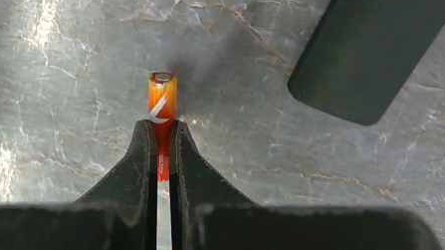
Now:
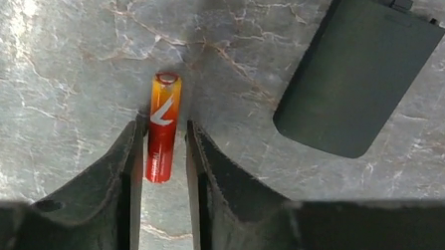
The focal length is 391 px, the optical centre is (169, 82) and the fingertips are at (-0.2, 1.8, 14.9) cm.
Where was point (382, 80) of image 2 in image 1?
[397, 46]
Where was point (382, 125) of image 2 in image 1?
[395, 95]
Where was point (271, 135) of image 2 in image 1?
[285, 101]
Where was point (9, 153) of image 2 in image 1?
[31, 112]
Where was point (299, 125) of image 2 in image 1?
[313, 91]
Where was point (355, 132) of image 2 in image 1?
[369, 101]
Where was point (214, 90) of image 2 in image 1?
[230, 53]
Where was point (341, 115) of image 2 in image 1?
[355, 81]
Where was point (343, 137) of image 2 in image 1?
[357, 106]
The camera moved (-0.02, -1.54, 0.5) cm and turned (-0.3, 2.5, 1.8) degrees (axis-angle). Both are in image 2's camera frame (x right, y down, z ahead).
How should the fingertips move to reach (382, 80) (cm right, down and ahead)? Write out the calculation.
In image 1: (397, 46)
Lens distortion: small
Corrected for the turn = (397, 46) rotated by (0.3, -2.5, -1.8) degrees = (374, 38)
Shift in y = 38 − 80 = -42 px
Pixels from centre = 38 − 82 = -44 px
Depth = (focal length × move down − pixels from centre × move ahead) ÷ shift = (391 × (-1.54) − (-44) × 0.5) ÷ (-42) = (-602.14 − (-22)) ÷ (-42) = -580.14 ÷ (-42) = 13.8 cm
Right of the camera = (x − centre x) × depth ÷ focal length = (382 − 169) × 13.8 ÷ 391 = 7.5 cm
Down from the camera = (y − centre y) × depth ÷ focal length = (80 − 82) × 13.8 ÷ 391 = -0.1 cm
From the fingertips = (right, down, depth) − fingertips = (7.5, -0.1, 13.8) − (-0.2, 1.8, 14.9) = (7.7, -1.9, -1.1) cm
If I closed now, would that point be between the fingertips? no
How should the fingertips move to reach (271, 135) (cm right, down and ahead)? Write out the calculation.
In image 1: (285, 101)
Lens distortion: small
Corrected for the turn = (285, 101) rotated by (0.3, -2.5, -1.8) degrees = (267, 95)
Shift in y = 95 − 135 = -40 px
Pixels from centre = 95 − 82 = 13 px
Depth = (focal length × move down − pixels from centre × move ahead) ÷ shift = (391 × (-1.54) − 13 × 0.5) ÷ (-40) = (-602.14 − 6.5) ÷ (-40) = -608.64 ÷ (-40) = 15.2 cm
Right of the camera = (x − centre x) × depth ÷ focal length = (271 − 169) × 15.2 ÷ 391 = 4.0 cm
Down from the camera = (y − centre y) × depth ÷ focal length = (135 − 82) × 15.2 ÷ 391 = 2.1 cm
From the fingertips = (right, down, depth) − fingertips = (4.0, 2.1, 15.2) − (-0.2, 1.8, 14.9) = (4.2, 0.3, 0.3) cm
If I closed now, would that point be between the fingertips? maybe
